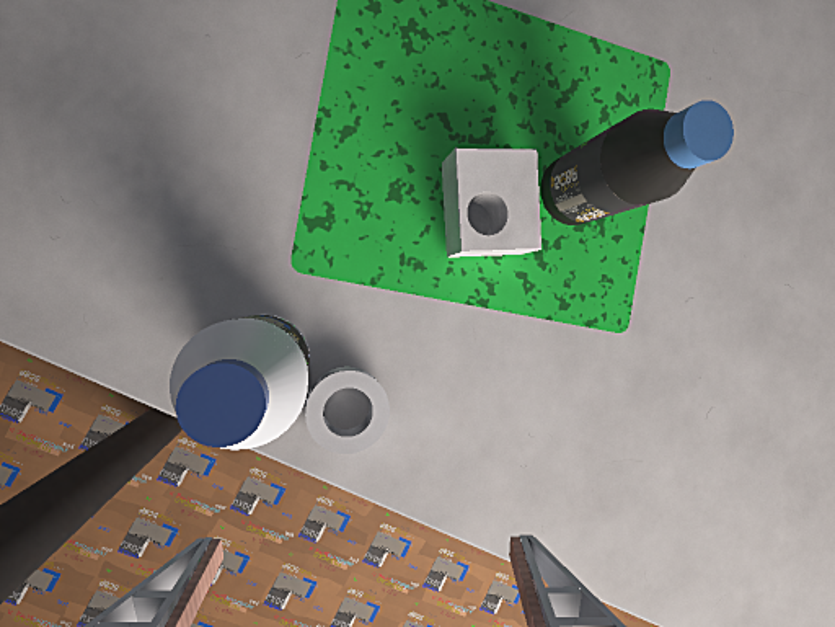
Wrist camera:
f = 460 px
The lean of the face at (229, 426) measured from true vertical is 90°.
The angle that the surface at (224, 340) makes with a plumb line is 29°.
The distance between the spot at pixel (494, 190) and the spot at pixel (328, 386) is 16.6 centimeters.
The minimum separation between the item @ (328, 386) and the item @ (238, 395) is 0.7 centimeters.
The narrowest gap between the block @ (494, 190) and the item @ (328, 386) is 9.9 centimeters.
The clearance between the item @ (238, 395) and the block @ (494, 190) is 11.4 centimeters.
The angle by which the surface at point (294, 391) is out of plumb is 29°.
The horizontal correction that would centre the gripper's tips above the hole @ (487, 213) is 15.1 centimeters.
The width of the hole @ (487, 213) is 2.8 centimeters.
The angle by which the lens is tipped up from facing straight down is 13°.
